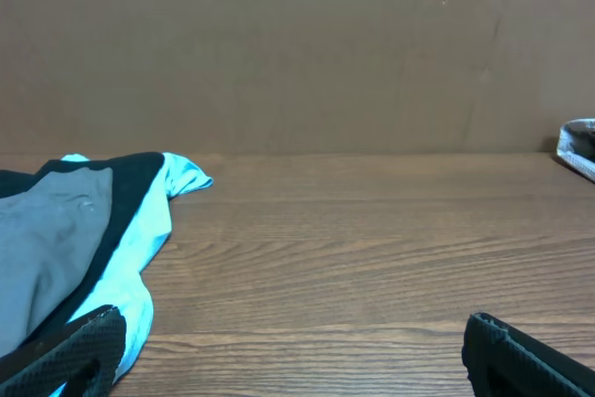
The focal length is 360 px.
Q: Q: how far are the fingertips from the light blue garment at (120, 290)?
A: 275 millimetres.
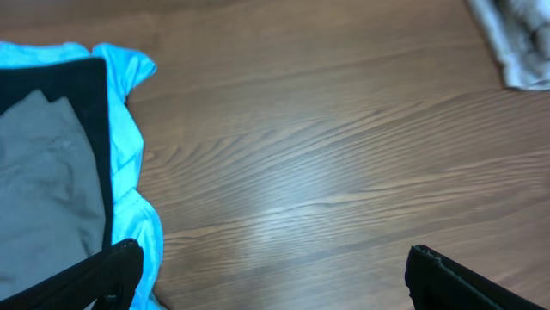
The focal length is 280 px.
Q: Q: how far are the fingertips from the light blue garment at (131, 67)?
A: 440 millimetres.
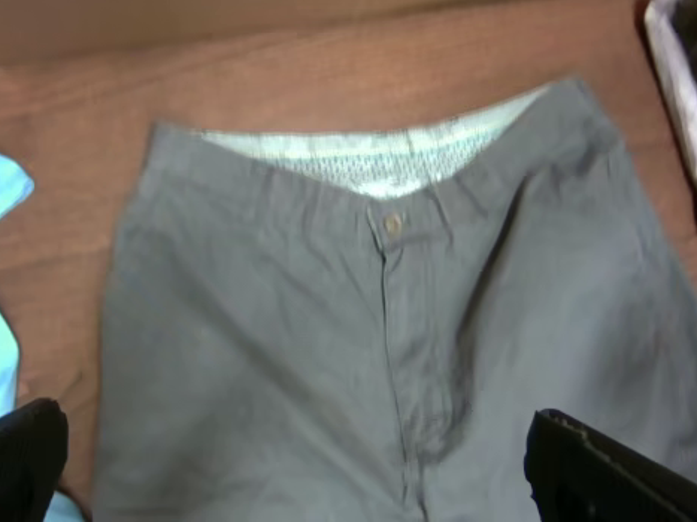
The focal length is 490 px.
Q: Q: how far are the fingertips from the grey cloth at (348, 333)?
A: 309 millimetres.
